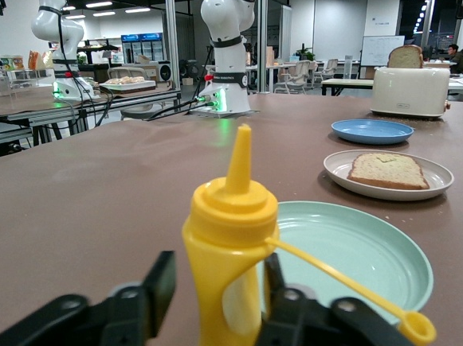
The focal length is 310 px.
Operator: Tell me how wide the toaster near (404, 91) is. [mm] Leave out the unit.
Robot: 151
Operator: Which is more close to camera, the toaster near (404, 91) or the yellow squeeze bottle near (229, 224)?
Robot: yellow squeeze bottle
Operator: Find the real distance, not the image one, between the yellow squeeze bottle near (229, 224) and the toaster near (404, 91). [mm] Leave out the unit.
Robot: 1096
